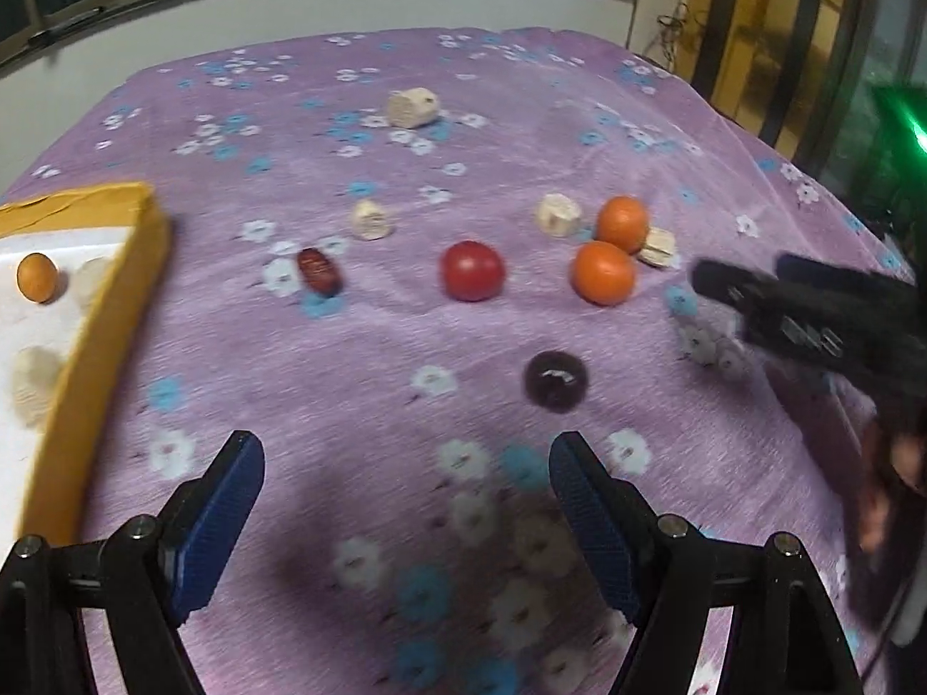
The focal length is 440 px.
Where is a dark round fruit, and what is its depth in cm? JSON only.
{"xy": [555, 381], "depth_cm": 16.7}
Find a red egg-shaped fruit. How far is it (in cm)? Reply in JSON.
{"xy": [473, 271], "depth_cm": 20.1}
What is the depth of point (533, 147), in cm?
32.1
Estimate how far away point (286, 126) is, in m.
0.352
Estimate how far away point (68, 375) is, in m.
0.137
